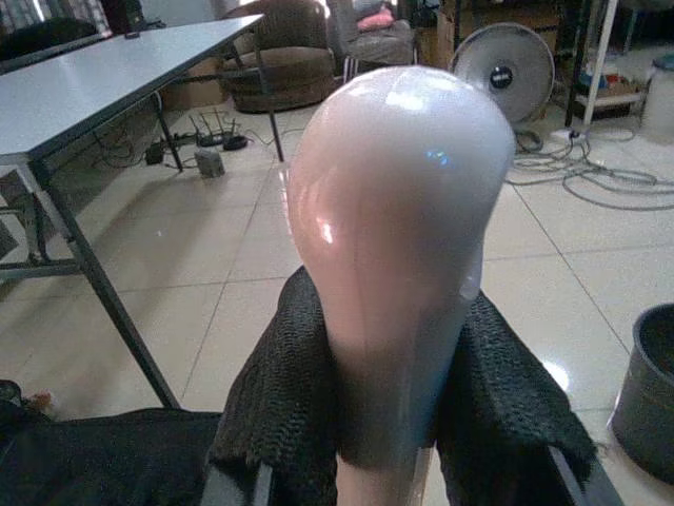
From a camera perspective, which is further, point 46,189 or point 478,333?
point 46,189

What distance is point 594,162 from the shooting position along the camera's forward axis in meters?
1.589

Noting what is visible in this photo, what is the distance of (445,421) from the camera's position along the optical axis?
0.243 ft

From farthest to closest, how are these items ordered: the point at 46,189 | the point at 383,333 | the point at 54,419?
the point at 54,419 > the point at 46,189 > the point at 383,333

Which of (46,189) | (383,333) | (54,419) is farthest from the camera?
(54,419)

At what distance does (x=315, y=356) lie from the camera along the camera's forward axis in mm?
64

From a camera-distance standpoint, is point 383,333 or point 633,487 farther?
point 633,487

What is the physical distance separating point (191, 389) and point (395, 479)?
98.8cm

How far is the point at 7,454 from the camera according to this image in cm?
67.4

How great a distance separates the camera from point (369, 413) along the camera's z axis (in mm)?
68

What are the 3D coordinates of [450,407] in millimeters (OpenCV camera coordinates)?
(18, 26, 72)

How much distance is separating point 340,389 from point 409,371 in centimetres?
1.2

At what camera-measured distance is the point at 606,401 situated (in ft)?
2.746

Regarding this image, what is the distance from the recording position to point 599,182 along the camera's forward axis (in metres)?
1.476

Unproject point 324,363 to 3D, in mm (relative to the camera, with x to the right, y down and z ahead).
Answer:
(-3, 16, 65)

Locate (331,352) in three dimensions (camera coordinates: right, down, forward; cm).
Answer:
(-0.2, 1.5, 6.5)

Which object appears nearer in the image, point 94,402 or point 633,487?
point 633,487

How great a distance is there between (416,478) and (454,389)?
1.18 inches

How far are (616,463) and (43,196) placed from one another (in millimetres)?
1029

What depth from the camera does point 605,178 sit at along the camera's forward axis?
1.490 meters

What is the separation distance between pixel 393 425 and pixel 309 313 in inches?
0.88

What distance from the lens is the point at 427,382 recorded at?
2.52 inches
